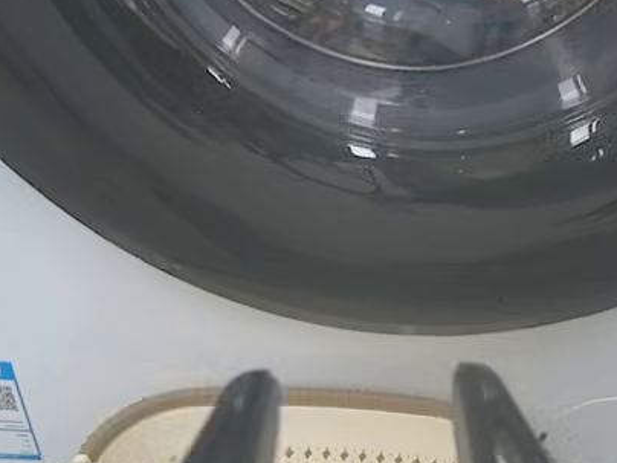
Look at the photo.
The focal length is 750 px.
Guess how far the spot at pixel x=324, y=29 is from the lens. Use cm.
around 37.8 centimetres
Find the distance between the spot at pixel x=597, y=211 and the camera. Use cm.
around 34.7 centimetres
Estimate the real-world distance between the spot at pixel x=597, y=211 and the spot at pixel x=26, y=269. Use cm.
around 28.8 centimetres
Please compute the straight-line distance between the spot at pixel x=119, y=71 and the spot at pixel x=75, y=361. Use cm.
around 17.9 centimetres
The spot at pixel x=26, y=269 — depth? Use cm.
around 39.6 centimetres
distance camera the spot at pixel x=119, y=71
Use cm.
around 33.6 centimetres
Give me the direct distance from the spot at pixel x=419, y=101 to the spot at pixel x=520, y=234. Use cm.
around 8.4 centimetres
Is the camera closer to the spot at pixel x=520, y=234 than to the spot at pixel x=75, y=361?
yes
